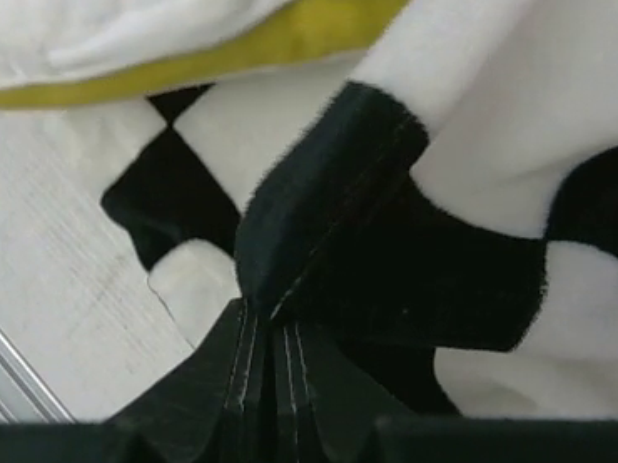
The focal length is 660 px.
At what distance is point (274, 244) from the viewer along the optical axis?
0.130 m

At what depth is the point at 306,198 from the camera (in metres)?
0.130

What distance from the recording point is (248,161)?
310 mm

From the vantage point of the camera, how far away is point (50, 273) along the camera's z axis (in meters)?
0.377

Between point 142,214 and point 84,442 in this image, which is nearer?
point 84,442

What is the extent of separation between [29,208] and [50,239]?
22mm

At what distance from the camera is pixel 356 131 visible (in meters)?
0.131

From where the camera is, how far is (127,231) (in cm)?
35.1

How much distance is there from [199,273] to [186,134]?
0.069 meters

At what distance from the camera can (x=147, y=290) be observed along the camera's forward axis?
357 millimetres

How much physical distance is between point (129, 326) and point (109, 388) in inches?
1.80

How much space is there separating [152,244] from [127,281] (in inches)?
1.50

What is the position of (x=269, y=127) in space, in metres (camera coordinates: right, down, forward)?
(-0.018, -0.047, 0.301)

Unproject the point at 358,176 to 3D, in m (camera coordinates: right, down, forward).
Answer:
(0.010, -0.011, 0.131)

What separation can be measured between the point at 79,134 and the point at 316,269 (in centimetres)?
24.8

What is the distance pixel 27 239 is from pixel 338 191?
299mm

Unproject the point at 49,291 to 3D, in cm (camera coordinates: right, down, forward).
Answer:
(-15.4, 3.6, 38.1)

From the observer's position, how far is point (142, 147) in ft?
1.075

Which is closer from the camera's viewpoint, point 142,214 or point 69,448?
point 69,448

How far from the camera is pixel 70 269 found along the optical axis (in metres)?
0.371
